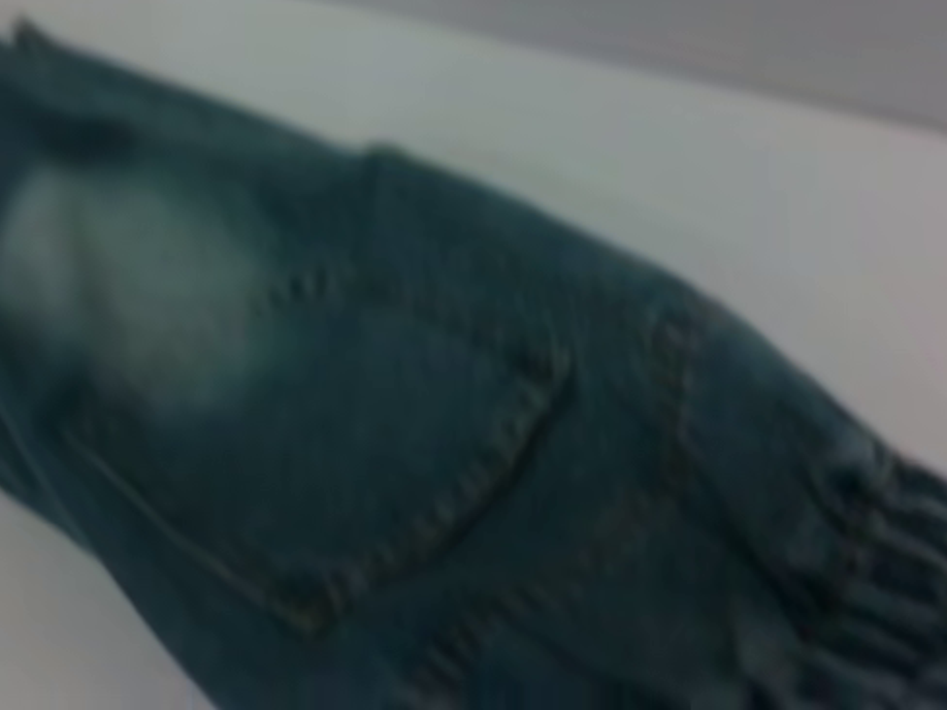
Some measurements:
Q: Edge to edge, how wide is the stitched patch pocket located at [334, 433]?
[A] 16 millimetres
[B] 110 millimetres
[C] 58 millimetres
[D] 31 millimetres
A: [B]
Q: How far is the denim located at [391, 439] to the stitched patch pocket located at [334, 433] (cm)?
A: 1.9 centimetres
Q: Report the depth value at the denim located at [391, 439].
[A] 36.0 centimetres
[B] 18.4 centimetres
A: [A]
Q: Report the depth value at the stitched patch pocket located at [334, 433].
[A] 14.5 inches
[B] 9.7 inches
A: [A]
